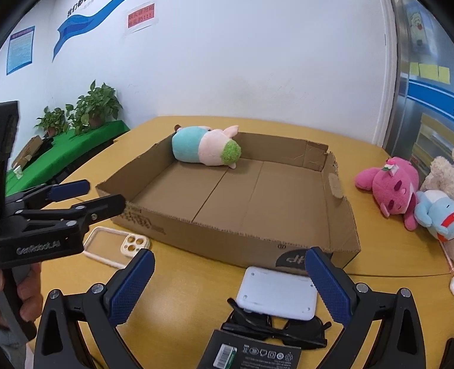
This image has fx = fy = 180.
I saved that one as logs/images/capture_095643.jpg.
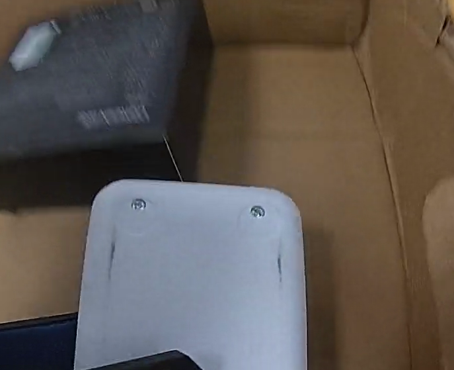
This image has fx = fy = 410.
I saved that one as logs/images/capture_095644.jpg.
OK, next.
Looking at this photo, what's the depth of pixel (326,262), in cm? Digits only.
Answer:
14.8
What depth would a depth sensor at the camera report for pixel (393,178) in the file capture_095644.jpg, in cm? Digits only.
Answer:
16.0
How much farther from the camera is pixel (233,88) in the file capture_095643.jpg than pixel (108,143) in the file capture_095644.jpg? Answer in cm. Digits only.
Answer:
71.7
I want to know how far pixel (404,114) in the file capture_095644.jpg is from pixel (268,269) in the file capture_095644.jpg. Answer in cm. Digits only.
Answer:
8.5
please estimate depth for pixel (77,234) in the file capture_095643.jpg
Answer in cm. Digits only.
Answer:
7.9
